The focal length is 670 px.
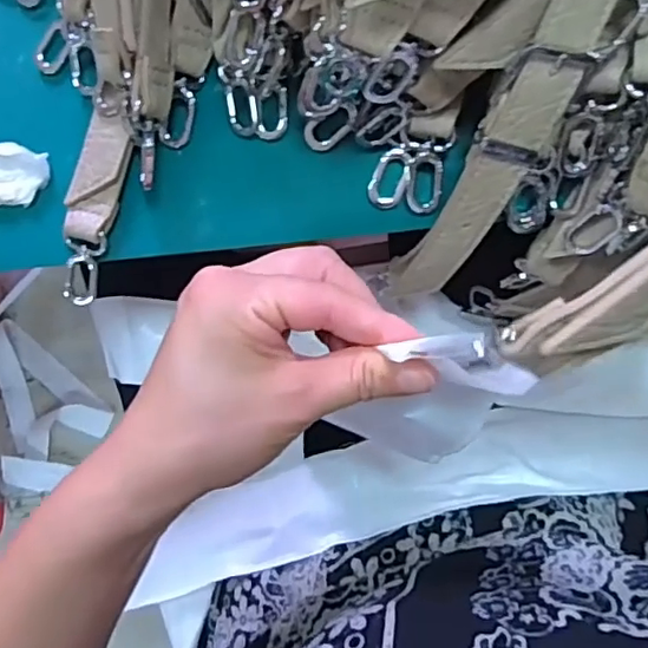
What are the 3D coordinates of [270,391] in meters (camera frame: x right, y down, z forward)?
(-0.019, 0.022, 0.233)

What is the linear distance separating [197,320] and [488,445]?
24.0cm

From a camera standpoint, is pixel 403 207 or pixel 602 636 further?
pixel 403 207

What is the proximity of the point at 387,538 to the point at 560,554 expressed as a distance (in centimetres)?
11.7

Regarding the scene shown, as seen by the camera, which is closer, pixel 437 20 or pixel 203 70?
pixel 437 20

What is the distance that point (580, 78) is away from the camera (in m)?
0.271

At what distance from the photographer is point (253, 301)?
22.6cm

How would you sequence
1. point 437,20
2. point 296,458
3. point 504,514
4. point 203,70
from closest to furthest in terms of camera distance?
point 437,20
point 203,70
point 504,514
point 296,458

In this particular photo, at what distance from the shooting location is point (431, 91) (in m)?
0.291

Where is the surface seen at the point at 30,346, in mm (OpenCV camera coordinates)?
(-500, 37, 1093)

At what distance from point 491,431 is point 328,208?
0.563 feet

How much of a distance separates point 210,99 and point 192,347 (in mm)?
163

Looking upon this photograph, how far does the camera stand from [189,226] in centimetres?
33.6

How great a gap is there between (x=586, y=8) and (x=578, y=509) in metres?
0.253

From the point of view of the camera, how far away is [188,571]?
0.460m

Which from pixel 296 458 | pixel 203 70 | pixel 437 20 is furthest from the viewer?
pixel 296 458

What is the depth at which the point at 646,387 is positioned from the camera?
412mm

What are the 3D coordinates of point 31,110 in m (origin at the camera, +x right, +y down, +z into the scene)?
(-0.157, -0.114, 0.335)

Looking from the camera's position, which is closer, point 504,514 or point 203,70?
point 203,70

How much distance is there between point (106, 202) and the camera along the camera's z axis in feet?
1.075

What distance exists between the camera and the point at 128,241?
33.6 cm

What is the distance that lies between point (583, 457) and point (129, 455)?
0.283m

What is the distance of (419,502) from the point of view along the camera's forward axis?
15.92 inches
